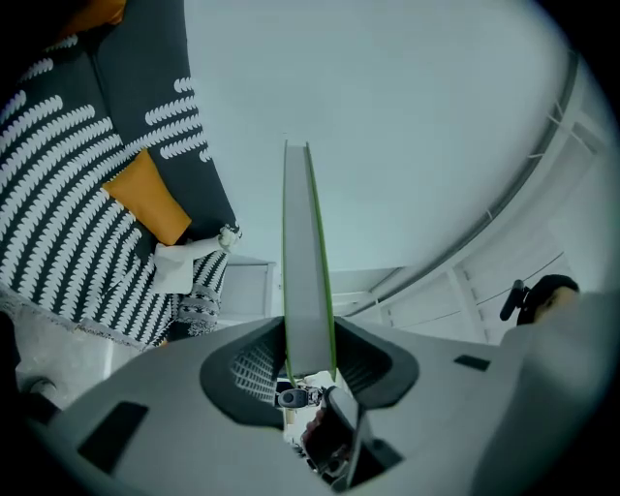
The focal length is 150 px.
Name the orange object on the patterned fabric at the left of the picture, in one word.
Cushion
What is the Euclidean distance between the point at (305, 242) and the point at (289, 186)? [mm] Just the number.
61
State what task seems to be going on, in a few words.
Holding or moving a thin, green-edged object
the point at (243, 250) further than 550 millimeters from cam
Yes
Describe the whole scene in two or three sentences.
A gripper holds a thin, pale, flat object with green edges upright in the middle of the view, above a large white surface. On the left is a dark couch or bed with a white woven pattern and orange cushions. On the right, part of a person's dark-haired head is visible near a pale wall.
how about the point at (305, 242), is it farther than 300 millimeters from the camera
No
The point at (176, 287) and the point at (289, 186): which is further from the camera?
point at (176, 287)
